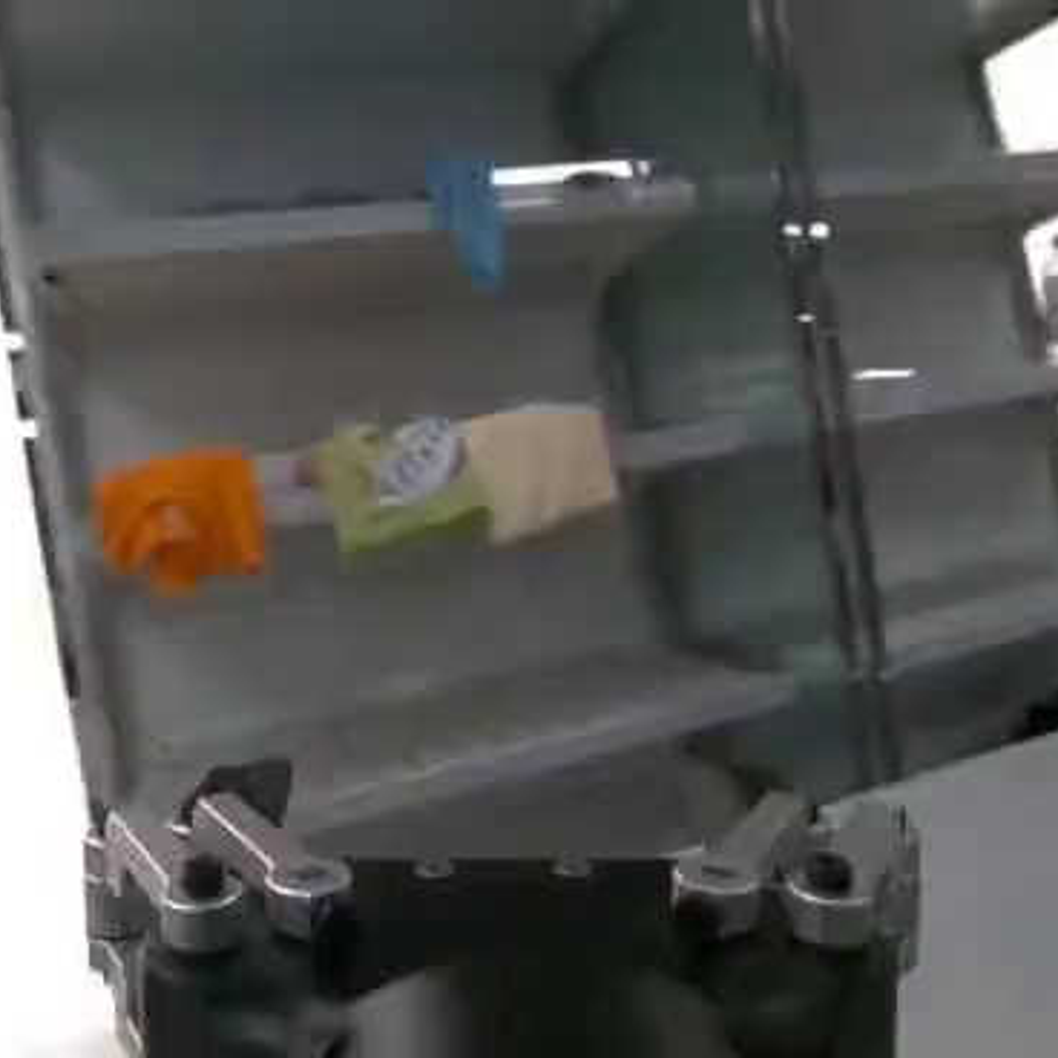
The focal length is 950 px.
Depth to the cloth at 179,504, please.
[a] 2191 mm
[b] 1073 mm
b
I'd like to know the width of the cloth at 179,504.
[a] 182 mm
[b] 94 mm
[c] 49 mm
a
